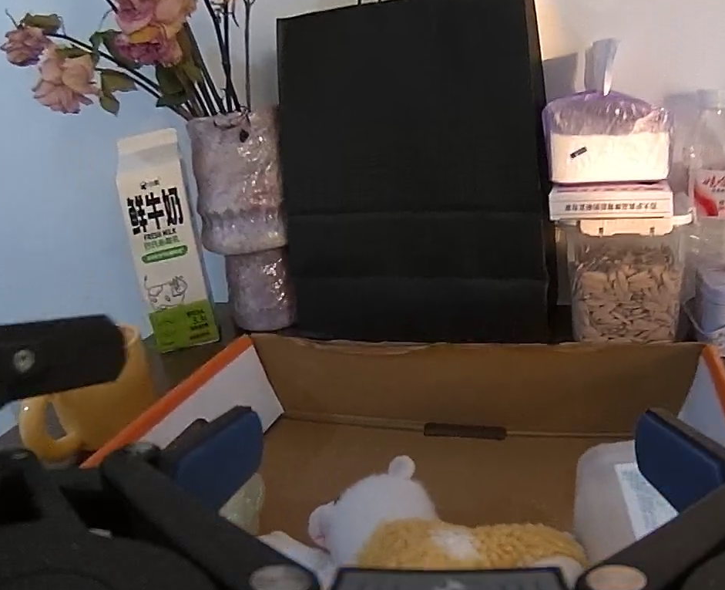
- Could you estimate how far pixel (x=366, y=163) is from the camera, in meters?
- 0.528 m
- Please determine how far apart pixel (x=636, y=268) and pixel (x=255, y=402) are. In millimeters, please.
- 333 mm
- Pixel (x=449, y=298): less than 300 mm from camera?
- No
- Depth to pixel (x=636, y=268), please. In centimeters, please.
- 45.1 cm
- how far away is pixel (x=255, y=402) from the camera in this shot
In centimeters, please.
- 42.5 cm
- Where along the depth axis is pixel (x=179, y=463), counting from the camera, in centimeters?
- 10.2 cm
